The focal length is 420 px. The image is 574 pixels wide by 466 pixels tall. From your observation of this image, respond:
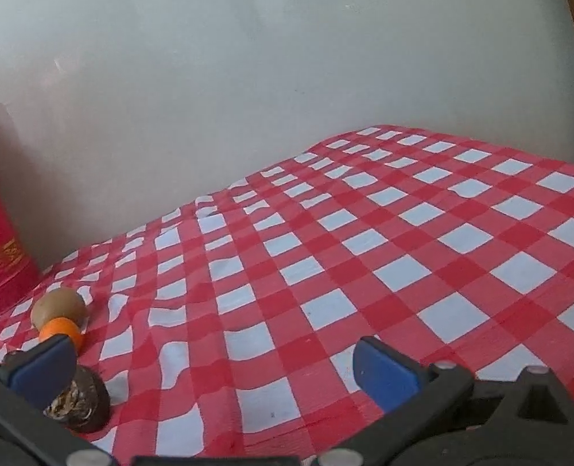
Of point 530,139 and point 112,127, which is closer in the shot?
point 112,127

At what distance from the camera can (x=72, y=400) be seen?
0.221 metres

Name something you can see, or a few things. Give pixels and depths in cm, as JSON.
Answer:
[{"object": "split fruit", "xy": [78, 402], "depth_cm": 22.1}, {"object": "kiwi", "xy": [57, 304], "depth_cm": 35.2}]

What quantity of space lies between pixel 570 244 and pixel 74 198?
2.090 ft

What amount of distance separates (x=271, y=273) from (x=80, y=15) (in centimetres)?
49.8

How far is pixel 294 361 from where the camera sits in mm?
240

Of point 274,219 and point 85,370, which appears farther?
point 274,219

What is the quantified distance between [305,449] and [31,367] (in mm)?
129

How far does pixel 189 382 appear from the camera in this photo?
0.236 metres

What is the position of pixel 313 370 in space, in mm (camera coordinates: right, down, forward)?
(16, 75, 227)

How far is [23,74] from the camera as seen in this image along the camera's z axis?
529mm

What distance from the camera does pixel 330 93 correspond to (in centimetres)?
66.3

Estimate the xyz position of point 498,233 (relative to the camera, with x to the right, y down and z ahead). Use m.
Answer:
(0.151, 0.000, 0.278)

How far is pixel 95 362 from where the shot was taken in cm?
30.3

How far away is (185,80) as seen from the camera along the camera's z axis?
0.601 m

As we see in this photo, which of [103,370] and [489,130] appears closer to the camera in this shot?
[103,370]

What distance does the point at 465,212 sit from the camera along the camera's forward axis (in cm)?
32.4

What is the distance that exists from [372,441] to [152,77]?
62.4 centimetres
